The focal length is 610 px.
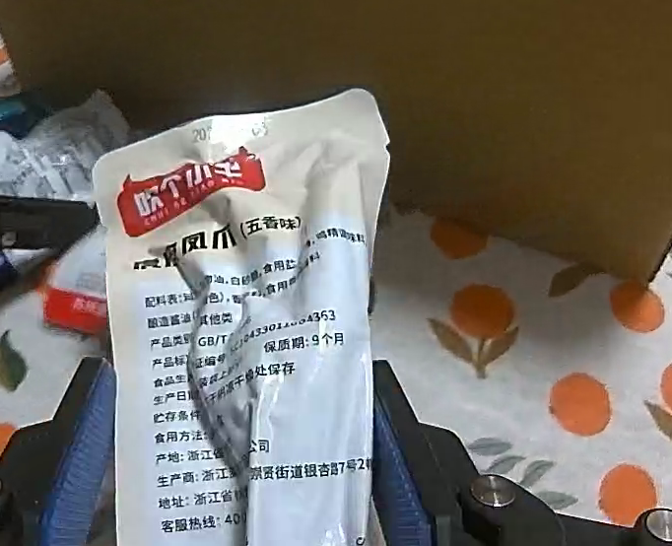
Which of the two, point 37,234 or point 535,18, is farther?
point 37,234

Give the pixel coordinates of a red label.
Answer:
(191, 192)

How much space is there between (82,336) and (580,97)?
0.551ft

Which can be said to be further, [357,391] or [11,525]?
[357,391]

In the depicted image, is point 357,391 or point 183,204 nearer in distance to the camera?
point 357,391

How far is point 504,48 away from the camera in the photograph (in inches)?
6.03

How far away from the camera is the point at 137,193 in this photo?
142 millimetres

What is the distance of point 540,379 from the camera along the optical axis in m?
0.173

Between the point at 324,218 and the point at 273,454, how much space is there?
49mm

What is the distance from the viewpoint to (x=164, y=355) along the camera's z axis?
0.121m

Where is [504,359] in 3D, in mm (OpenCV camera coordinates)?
(51, 26, 179)

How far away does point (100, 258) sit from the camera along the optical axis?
199mm

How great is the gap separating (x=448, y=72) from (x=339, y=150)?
2.04 inches

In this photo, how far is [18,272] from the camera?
0.655 feet

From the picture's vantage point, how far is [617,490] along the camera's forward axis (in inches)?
5.89

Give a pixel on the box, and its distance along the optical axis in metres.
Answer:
(397, 36), 0.165 metres

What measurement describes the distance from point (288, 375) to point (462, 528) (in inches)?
1.59

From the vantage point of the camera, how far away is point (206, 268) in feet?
0.420

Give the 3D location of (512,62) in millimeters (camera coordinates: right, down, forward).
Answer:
(50, -56, 155)
